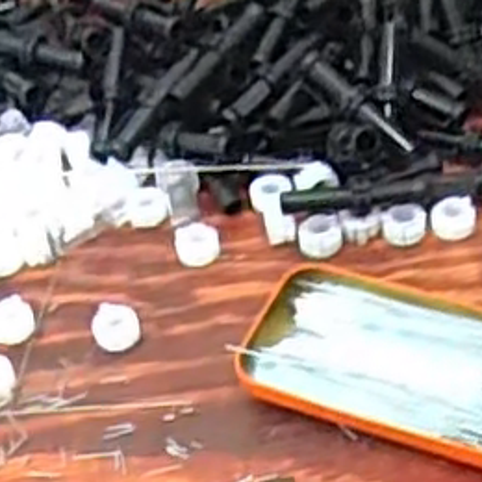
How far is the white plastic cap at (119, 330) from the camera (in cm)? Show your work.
Edges: (90, 327), (141, 327)
Physical span ≈ 2.5 cm
Span in the image = 141 - 90 = 51 px
Focal length ≈ 1110 px
Distance from the camera = focal length * physical span / span in the image = 1110 * 2.5 / 51 = 54.4 cm
